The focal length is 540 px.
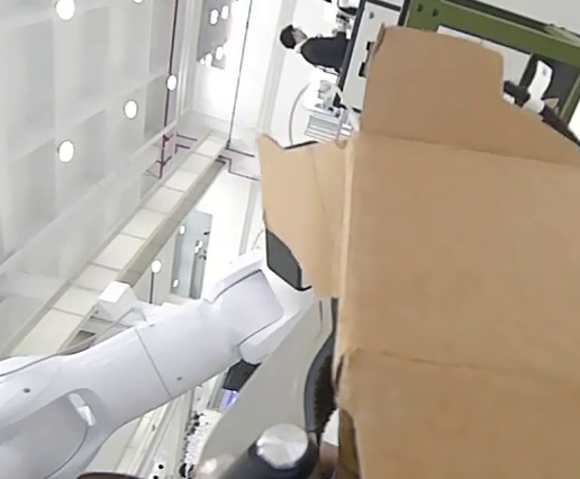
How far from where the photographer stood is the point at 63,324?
5889 millimetres

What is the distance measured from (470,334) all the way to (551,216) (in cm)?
4.2

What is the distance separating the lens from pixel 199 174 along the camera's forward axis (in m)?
7.103

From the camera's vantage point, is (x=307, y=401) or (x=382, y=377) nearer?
(x=382, y=377)

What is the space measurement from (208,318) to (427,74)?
1.372 ft

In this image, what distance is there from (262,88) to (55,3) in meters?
2.422

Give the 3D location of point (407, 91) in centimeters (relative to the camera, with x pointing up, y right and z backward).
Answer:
(3.7, 2.8, -13.1)

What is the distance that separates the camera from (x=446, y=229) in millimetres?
99

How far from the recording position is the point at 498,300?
0.083 m

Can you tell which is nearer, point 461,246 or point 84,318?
point 461,246

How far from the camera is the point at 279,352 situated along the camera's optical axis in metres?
0.106

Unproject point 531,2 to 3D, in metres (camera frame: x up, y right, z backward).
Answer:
(0.626, 0.616, -1.352)

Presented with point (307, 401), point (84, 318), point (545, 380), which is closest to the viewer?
point (545, 380)

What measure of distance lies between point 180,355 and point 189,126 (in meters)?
7.265

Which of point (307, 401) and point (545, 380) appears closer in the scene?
point (545, 380)

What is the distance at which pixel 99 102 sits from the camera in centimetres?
649.5

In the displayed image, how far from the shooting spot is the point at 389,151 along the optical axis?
0.124 meters

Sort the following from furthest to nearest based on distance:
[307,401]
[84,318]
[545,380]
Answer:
[84,318] → [307,401] → [545,380]

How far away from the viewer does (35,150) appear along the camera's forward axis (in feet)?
19.104

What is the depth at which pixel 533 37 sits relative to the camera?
2.653ft

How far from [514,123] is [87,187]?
702.5 cm

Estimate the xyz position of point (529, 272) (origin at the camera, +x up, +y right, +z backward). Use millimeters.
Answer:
(-5, 41, -89)
